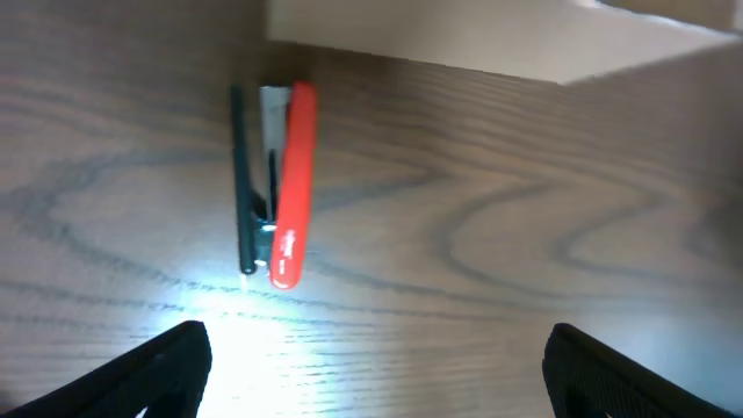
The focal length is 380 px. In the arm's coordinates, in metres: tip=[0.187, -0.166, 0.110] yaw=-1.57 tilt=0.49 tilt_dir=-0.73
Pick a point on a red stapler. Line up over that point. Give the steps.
Red stapler: at (288, 185)
Spot straight below the gripper: (306, 257)
Error right in the picture ≈ -0.008 m
Error up in the picture ≈ 0.036 m
Picture right, in the arm's axes = (cos(yaw), sin(yaw)) = (cos(-1.57), sin(-1.57)) = (0.001, -1.000)
Picture up, in the arm's axes = (-sin(yaw), cos(yaw)) = (1.000, 0.001)
Move = error right × picture right + error up × picture up = -0.008 × (0.001, -1.000) + 0.036 × (1.000, 0.001) = (0.036, 0.008) m
New position = tip + move = (0.187, -0.166) + (0.036, 0.008) = (0.223, -0.158) m
Distance to move = √(0.036² + 0.008²) = 0.037 m
Lined up before moving (within 0.02 m)? 0.037 ≥ 0.02, so no
